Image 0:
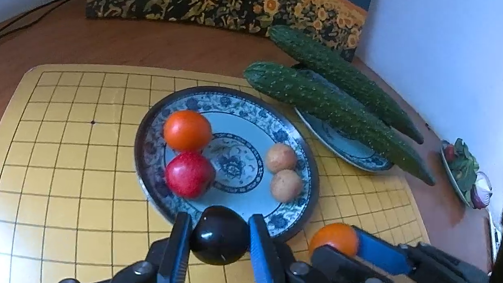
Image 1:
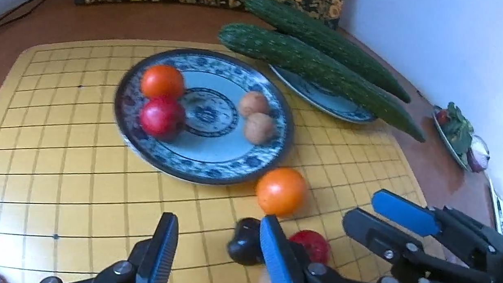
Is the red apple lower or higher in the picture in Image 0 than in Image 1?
lower
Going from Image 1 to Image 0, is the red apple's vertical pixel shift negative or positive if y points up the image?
negative
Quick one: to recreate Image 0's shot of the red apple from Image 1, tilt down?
no
